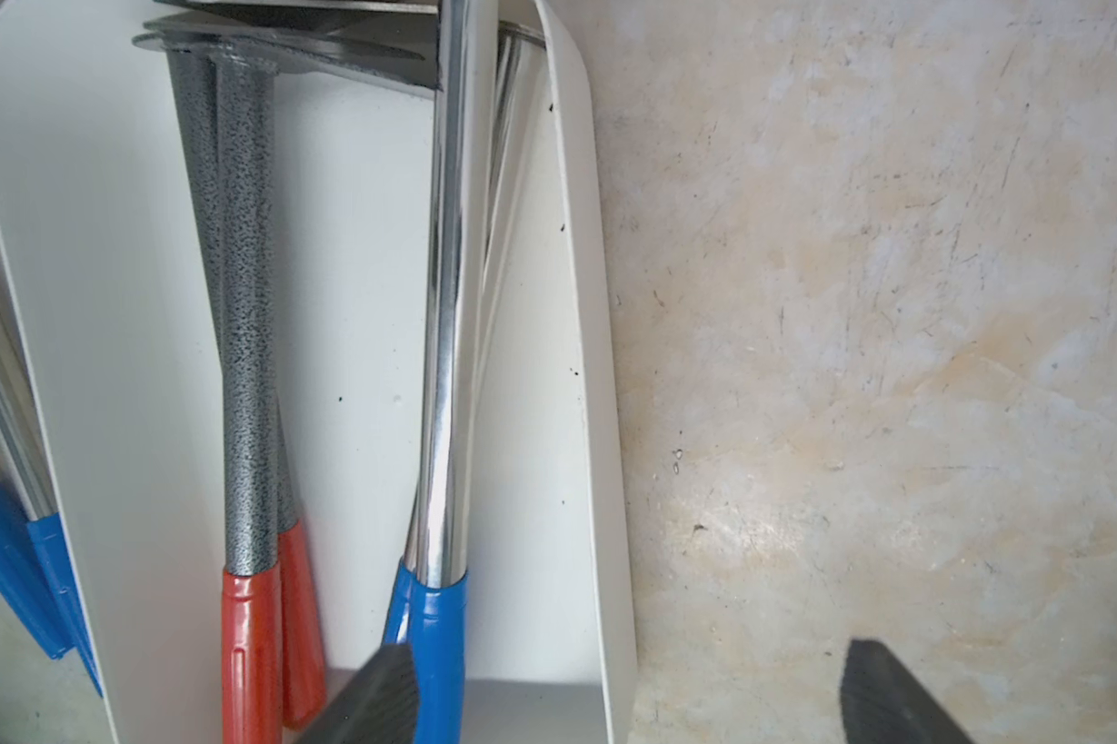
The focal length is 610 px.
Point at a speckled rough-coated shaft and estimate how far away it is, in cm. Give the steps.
Location: (242, 74)
Edges: (245, 56), (256, 573)
Size in the image = sqrt((256 - 245)^2 + (573 - 56)^2) = 517 px
Actual size ≈ 22.4 cm
Distance from the camera = focal length * actual size / size in the image = 610 * 22.4 / 517 = 26.4 cm
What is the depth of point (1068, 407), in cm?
25.8
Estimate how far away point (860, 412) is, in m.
0.276
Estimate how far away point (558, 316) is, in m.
0.297
